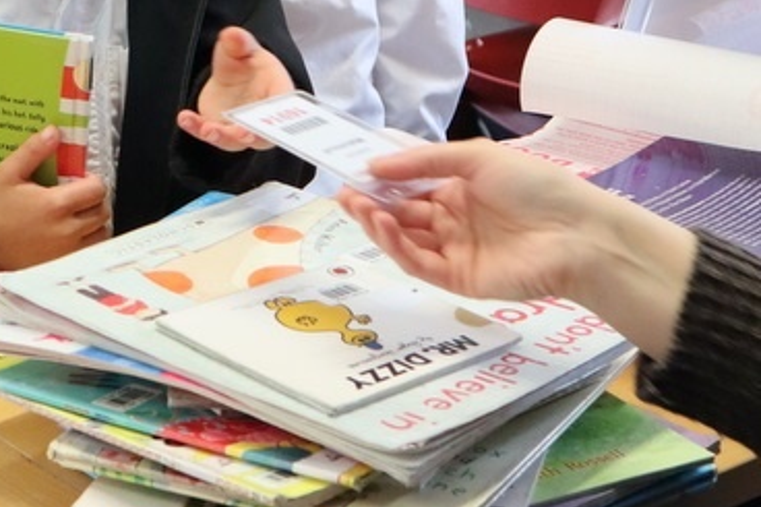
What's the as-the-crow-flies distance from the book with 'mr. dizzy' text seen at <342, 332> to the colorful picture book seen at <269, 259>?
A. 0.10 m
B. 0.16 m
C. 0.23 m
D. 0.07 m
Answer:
A. 0.10 m
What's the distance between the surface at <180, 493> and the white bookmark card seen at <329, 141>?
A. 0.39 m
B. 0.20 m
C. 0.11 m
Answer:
B. 0.20 m
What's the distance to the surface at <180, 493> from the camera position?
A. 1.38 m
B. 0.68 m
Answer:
A. 1.38 m
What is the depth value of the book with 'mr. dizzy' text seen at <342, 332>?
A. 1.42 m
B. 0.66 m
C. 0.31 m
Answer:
A. 1.42 m
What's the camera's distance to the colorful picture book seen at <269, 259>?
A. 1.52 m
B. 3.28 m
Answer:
A. 1.52 m
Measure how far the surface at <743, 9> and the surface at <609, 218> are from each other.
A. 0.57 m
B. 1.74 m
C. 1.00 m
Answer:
A. 0.57 m
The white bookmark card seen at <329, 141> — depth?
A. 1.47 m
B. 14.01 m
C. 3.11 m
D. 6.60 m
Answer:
A. 1.47 m
